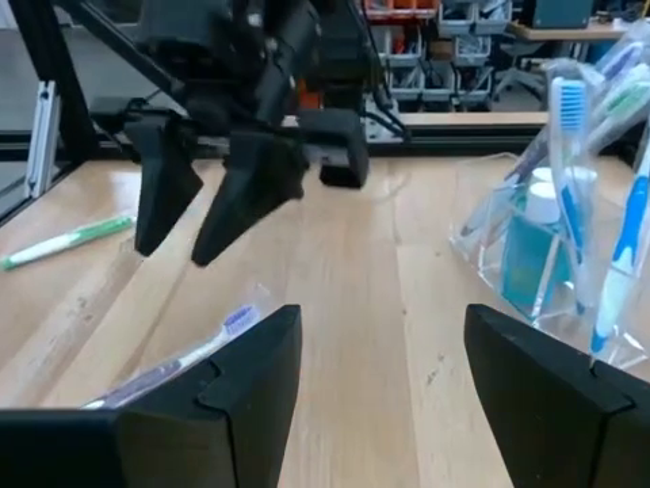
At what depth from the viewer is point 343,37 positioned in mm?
500

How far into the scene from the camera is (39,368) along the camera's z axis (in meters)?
0.310

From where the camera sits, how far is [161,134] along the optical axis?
10.48 inches

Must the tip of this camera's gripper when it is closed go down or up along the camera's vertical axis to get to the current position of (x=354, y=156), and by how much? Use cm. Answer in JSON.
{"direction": "up", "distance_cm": 6.9}

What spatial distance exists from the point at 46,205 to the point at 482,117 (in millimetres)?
611

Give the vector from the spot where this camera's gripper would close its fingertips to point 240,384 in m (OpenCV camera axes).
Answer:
(-0.027, 0.002, -0.043)

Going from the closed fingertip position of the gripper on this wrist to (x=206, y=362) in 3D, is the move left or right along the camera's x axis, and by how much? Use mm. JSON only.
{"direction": "left", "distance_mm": 34}

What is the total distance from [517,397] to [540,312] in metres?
0.268

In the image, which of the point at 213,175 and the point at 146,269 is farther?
the point at 213,175

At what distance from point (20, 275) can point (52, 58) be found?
303 mm

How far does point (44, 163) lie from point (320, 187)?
0.344 metres

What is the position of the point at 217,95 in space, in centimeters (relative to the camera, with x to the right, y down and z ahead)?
(-6.5, -9.0, 26.6)

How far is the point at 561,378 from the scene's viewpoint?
66 millimetres

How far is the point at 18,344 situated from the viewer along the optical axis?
1.082ft

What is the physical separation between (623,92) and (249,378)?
290mm

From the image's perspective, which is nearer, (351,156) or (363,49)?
(351,156)

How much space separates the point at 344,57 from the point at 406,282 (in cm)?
29.2

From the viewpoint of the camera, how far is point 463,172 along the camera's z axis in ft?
1.762

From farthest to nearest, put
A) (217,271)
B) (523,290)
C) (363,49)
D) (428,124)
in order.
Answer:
(428,124)
(363,49)
(217,271)
(523,290)

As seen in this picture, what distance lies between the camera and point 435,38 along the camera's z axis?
6.583ft

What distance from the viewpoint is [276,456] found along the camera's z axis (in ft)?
0.274

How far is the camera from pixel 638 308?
1.061 ft

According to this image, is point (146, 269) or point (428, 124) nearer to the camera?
point (146, 269)

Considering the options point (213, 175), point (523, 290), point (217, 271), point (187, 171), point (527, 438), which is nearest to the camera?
point (527, 438)

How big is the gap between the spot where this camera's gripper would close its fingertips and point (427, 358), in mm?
207

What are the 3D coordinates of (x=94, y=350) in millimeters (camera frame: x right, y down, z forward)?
(-168, 77, 322)

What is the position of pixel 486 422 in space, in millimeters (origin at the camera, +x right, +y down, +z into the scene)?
(96, 106, 256)
